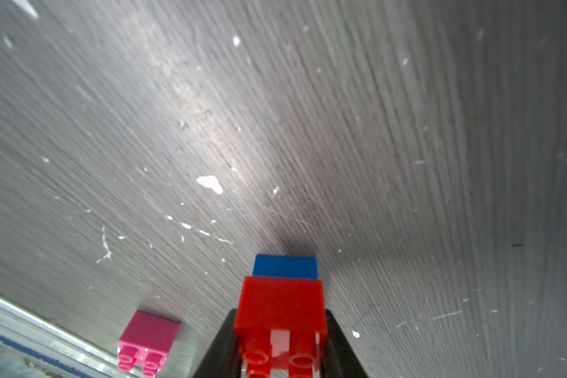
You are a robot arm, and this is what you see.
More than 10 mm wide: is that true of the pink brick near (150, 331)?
Yes.
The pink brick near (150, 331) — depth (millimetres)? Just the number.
146
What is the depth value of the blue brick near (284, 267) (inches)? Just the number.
4.1
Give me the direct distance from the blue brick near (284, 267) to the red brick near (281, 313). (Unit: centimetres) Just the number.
2.7
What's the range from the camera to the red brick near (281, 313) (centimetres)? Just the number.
7.9
